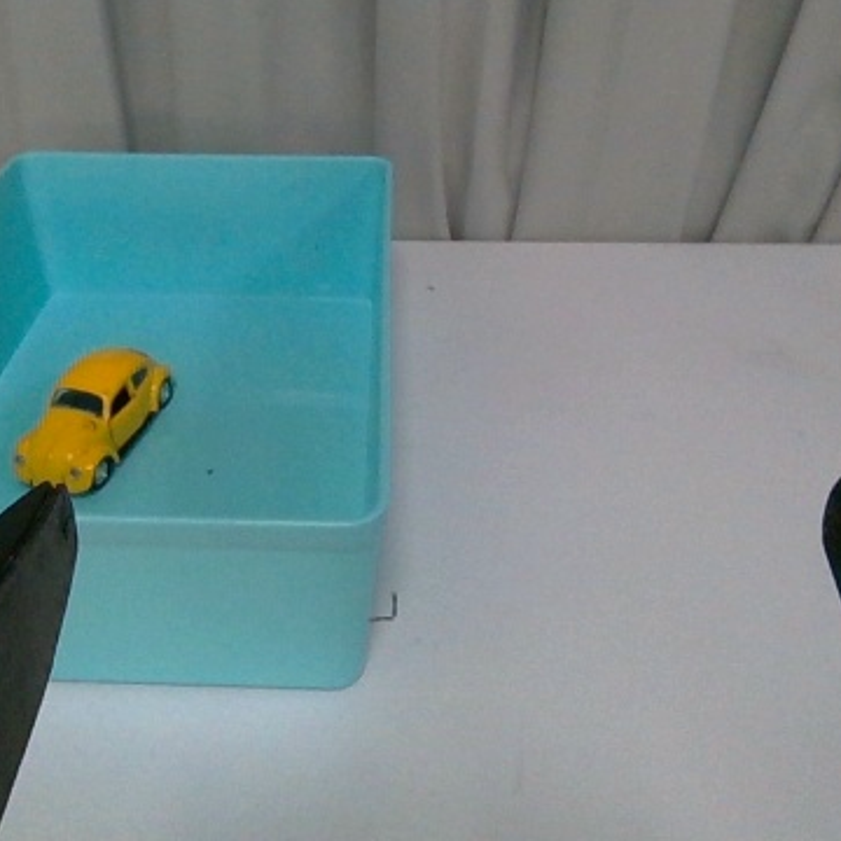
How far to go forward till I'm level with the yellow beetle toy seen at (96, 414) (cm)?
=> approximately 28.3 cm
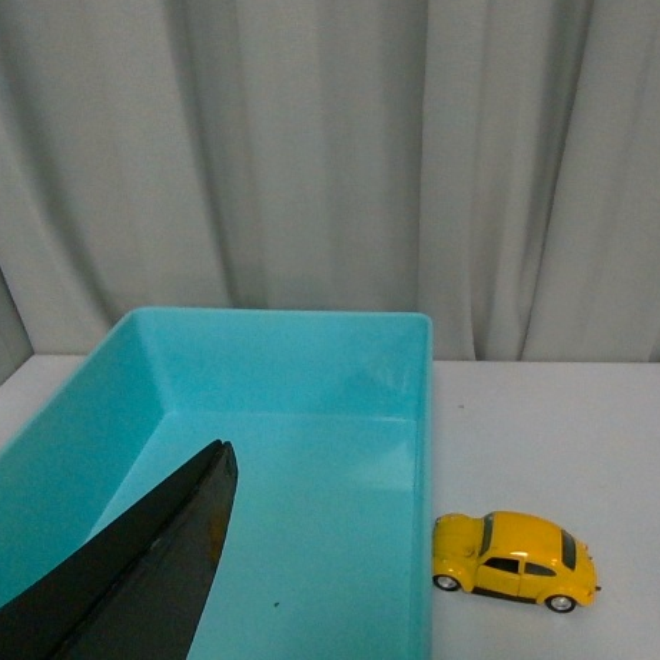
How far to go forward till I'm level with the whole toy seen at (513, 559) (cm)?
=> approximately 14.3 cm
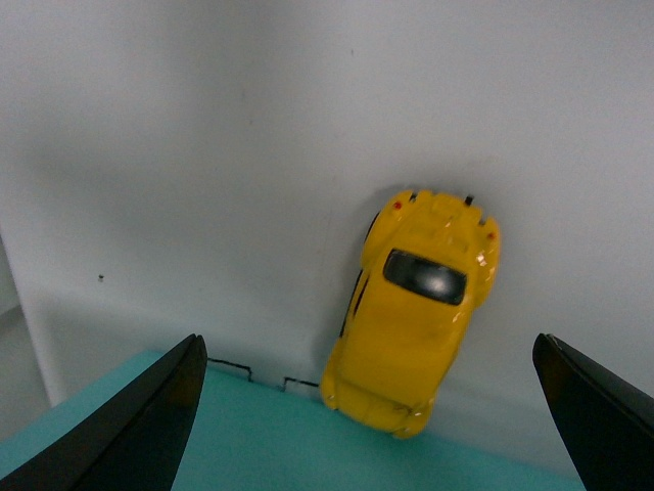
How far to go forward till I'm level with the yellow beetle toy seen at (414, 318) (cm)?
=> approximately 1.9 cm
